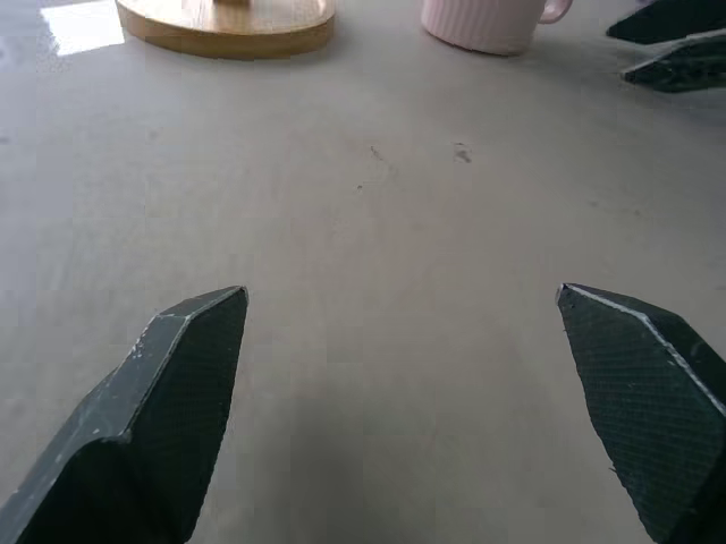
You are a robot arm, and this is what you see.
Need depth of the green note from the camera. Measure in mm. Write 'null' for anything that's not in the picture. null
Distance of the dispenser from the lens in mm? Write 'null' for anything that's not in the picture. null
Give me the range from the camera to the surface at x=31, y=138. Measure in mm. 166 millimetres
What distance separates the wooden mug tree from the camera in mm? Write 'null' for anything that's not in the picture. 235 millimetres
